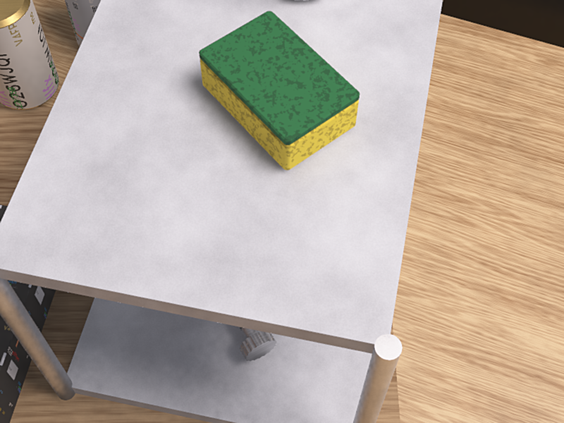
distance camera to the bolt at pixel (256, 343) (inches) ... 26
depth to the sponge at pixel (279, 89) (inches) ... 20
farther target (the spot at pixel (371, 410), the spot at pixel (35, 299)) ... spot at pixel (35, 299)
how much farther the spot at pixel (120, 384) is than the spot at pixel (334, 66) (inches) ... 4
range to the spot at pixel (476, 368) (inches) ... 27
